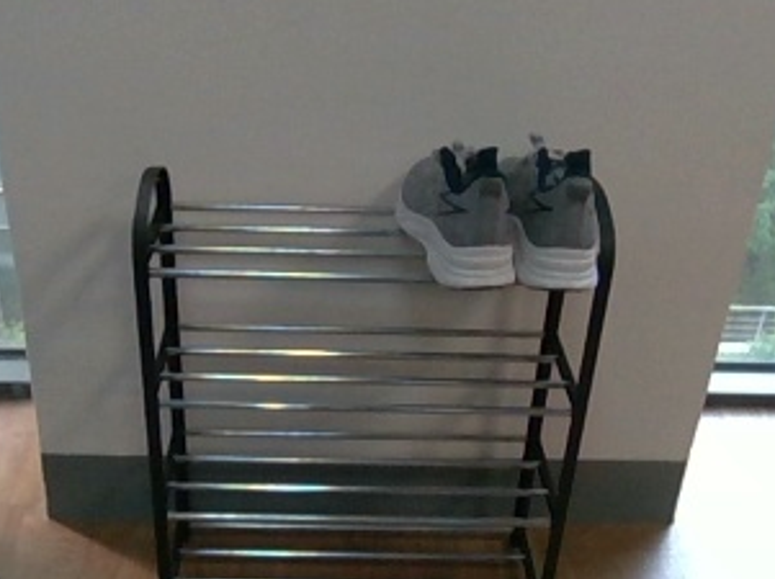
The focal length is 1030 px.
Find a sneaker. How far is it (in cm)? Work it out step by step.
Position in the image: (451, 202)
Edges: (449, 148), (458, 287)
Apparent size = √((458 − 449)² + (287 − 148)²) = 139 px
Actual size ≈ 14.8 cm
Distance from the camera = focal length × actual size / apparent size = 1030 × 14.8 / 139 = 109.7 cm
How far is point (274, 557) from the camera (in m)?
1.268
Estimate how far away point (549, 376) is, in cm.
127.9
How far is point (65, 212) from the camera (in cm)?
118.8
